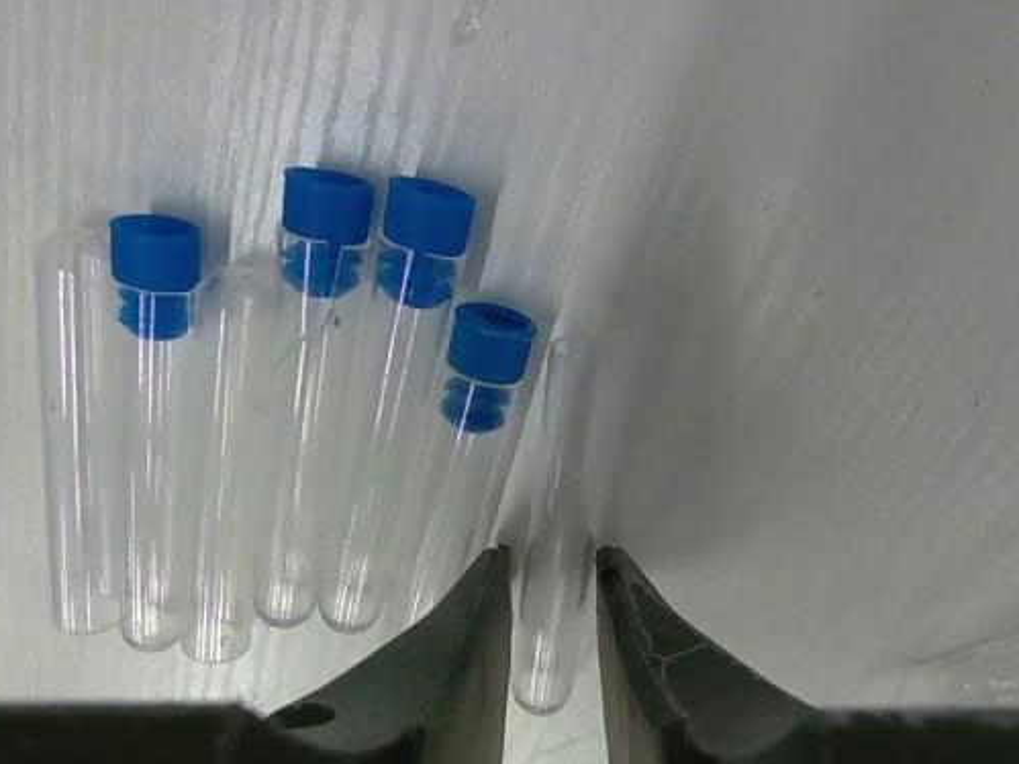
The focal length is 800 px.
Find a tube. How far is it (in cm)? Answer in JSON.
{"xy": [429, 215], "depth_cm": 11.4}
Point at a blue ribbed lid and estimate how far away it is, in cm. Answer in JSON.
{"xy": [493, 338], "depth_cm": 12.3}
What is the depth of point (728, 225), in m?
0.12
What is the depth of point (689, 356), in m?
0.13
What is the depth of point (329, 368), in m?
0.14
